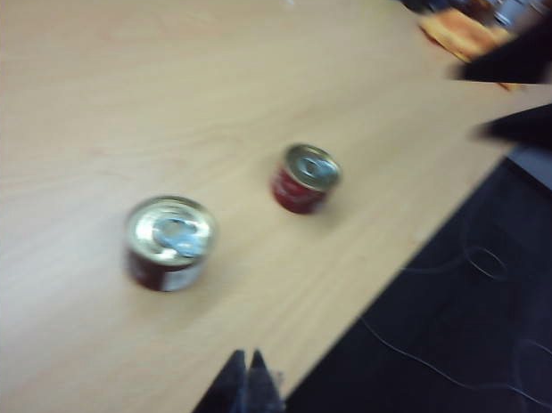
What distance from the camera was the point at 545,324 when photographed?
4.589 ft

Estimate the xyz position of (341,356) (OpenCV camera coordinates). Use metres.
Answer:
(0.176, 0.400, 1.079)

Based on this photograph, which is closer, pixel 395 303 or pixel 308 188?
pixel 308 188

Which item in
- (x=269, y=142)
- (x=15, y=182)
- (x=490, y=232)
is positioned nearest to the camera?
(x=15, y=182)

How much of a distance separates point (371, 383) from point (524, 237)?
1071mm

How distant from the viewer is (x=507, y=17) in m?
0.848

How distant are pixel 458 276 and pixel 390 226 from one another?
3.834 ft

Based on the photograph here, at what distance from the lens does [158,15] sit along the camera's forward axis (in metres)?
0.504

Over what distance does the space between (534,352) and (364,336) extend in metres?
0.624

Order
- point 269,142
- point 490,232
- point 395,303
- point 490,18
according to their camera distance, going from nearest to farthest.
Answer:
point 269,142 < point 490,18 < point 395,303 < point 490,232

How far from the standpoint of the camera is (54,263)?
266 mm

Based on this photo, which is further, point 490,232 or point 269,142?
point 490,232

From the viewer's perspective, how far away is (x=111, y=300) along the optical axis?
0.263 meters

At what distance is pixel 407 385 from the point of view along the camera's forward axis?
108.3 centimetres

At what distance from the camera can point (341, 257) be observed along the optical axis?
0.348 m

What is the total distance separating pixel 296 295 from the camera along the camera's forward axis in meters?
0.309

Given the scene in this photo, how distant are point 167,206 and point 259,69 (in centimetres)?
28.6

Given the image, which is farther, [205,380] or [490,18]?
[490,18]

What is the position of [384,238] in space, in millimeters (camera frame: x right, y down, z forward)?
(103, 30, 381)

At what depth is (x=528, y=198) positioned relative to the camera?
74.57 inches

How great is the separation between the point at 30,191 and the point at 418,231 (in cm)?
33.7

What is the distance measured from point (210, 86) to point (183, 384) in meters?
0.311

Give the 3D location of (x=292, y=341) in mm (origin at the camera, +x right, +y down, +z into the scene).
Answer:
(12, 95, 284)
